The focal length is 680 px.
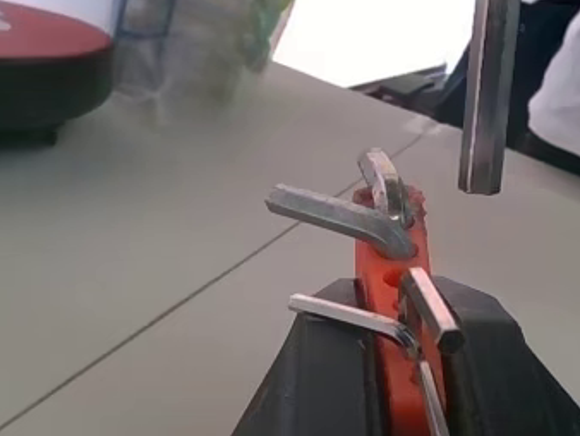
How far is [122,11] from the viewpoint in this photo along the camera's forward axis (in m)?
0.58

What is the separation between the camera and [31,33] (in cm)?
47.6

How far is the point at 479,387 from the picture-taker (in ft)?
0.21

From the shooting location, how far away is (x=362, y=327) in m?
0.07

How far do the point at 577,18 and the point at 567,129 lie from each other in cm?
12.3

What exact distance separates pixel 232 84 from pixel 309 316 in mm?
573

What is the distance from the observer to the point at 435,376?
70 millimetres

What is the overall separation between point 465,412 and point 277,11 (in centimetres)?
60.0

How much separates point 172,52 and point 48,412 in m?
0.39

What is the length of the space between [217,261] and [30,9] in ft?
0.92

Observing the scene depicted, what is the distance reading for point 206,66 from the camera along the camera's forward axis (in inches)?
24.00

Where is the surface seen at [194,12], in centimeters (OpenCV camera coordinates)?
(-8.1, -17.6, 59.2)

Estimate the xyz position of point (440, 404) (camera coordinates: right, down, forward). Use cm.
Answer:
(1.5, 1.9, 6.8)

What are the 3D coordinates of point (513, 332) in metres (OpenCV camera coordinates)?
(0.024, 0.012, 0.073)

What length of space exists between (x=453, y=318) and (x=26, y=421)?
0.24m

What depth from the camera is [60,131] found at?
510 mm

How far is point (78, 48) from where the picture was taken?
0.47 metres

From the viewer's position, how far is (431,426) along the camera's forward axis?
0.07 metres

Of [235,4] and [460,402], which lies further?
[235,4]
